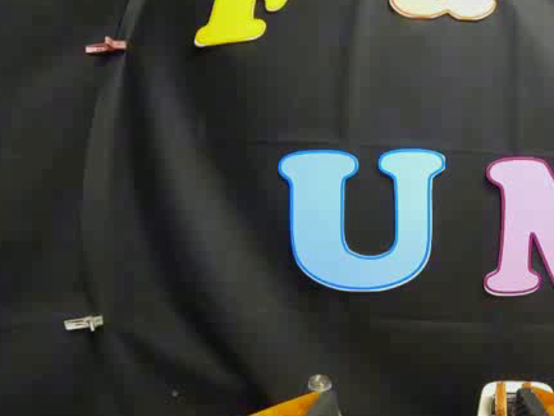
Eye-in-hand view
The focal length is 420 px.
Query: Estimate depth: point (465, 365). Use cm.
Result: 69.4
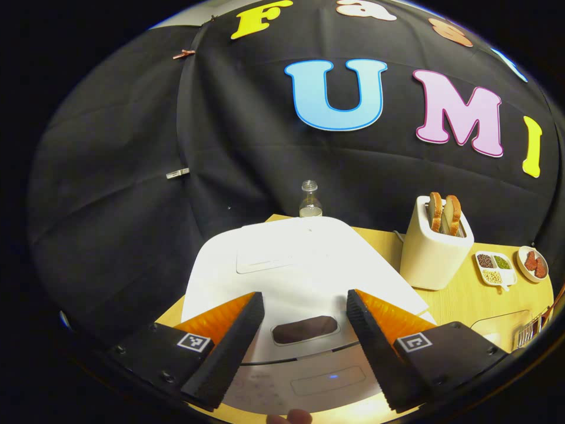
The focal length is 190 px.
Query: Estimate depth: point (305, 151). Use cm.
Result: 57.3
